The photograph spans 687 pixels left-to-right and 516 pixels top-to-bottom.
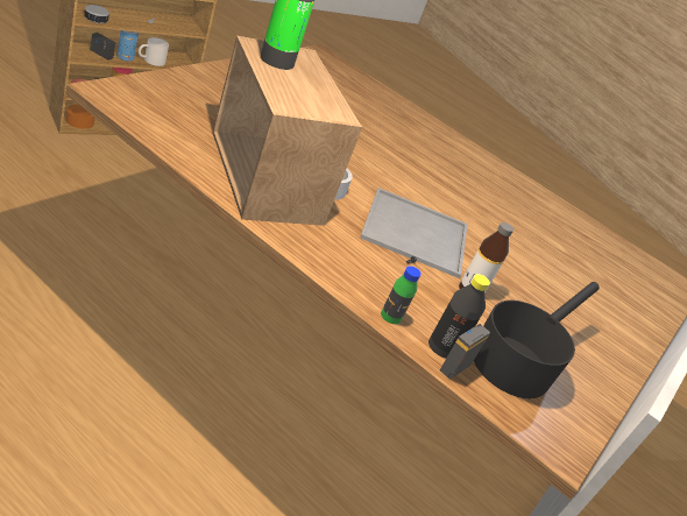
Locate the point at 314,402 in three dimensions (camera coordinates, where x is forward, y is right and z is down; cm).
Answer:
(220.8, -8.6, 43.4)

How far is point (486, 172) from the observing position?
2.074m

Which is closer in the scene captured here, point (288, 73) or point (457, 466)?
point (288, 73)

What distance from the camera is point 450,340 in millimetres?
1357

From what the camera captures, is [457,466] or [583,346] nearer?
[583,346]

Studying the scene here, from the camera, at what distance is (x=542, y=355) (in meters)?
1.466

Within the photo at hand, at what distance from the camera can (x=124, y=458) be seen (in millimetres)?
1853

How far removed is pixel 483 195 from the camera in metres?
1.962

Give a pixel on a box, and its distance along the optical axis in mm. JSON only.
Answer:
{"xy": [465, 351], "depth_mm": 1298}

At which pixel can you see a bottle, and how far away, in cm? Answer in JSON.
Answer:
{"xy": [459, 316], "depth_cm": 132.5}

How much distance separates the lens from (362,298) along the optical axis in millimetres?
1442

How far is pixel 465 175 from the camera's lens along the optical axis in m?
2.019

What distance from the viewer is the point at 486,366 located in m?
1.370

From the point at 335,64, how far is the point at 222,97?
2.428 feet

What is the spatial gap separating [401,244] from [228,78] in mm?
541

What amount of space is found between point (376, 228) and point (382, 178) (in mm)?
240

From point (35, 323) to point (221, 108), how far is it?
889mm

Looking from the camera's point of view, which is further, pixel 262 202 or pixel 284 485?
pixel 284 485

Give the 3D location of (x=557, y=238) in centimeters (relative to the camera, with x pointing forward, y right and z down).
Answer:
(190.7, 55.6, -5.2)
